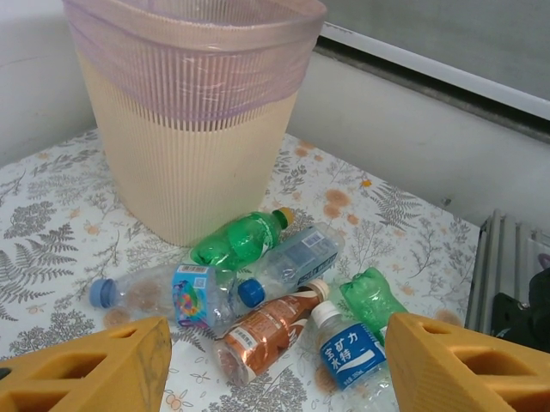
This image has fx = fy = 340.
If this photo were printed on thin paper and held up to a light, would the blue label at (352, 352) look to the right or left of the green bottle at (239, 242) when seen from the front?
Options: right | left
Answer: right
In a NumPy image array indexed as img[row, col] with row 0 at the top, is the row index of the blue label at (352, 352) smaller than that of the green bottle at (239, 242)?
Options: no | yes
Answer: no
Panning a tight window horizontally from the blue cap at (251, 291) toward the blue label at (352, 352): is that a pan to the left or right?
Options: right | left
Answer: right
